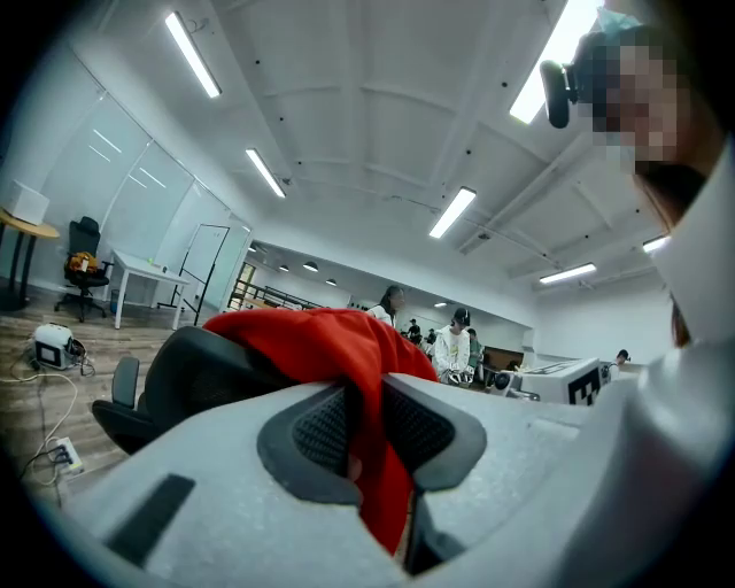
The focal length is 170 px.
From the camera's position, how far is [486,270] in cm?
404.5

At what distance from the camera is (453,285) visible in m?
4.002

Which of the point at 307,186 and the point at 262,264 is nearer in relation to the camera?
the point at 307,186

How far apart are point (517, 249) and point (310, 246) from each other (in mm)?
4954

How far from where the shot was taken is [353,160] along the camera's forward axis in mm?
2715

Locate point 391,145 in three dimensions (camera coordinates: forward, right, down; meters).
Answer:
(2.299, 0.375, -2.350)

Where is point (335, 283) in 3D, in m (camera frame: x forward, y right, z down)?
(5.093, -0.949, -0.227)

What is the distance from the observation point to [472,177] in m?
2.257

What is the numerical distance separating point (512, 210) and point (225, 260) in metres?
6.119

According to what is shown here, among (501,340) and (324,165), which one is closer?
(324,165)

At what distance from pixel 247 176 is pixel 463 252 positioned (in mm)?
5522

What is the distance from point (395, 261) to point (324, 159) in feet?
8.845

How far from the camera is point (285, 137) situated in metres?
2.424

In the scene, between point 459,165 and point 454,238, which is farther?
point 454,238

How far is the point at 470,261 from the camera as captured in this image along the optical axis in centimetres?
407.0

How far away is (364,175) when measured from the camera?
305.0cm

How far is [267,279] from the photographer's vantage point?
516.5 cm
